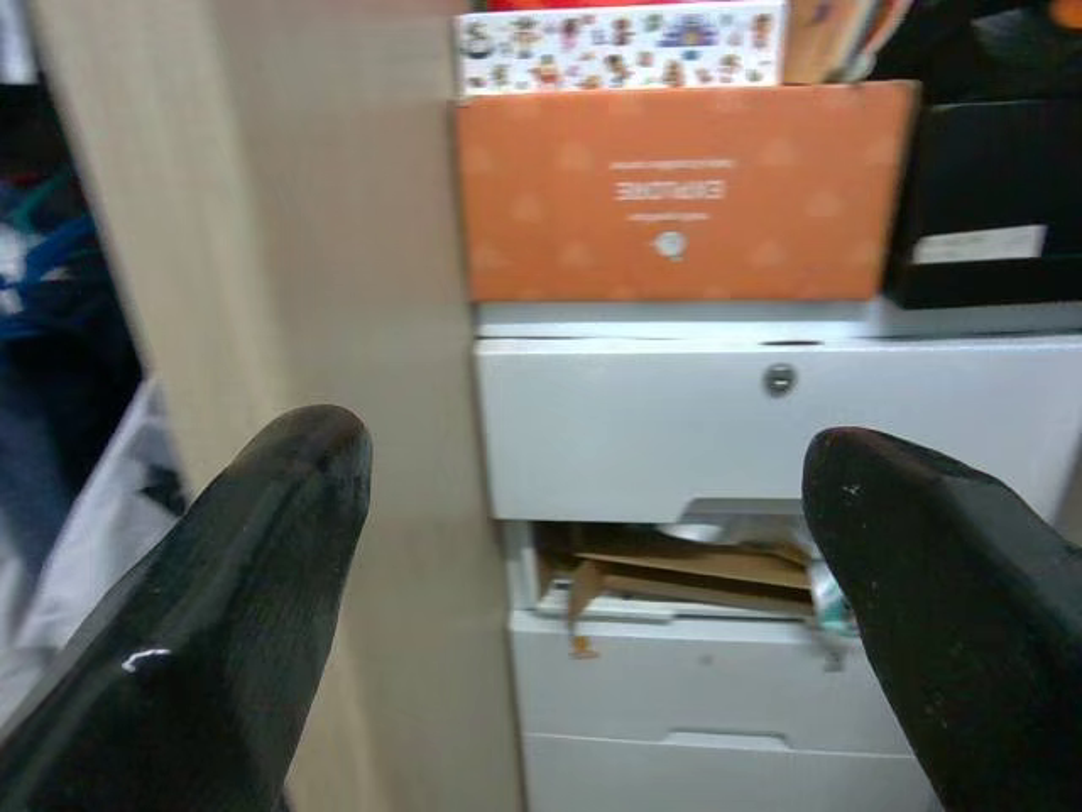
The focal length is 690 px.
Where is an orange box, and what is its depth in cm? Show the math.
Position in the image: (727, 193)
Endpoints: (463, 204), (896, 189)
Size in the image = √((896 − 463)² + (204 − 189)²) = 433 px
True size ≈ 26.4 cm
Depth = focal length × true size / size in the image = 690 × 26.4 / 433 = 42.1 cm
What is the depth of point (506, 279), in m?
0.456
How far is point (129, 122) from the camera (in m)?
0.162
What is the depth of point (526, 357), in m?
0.464
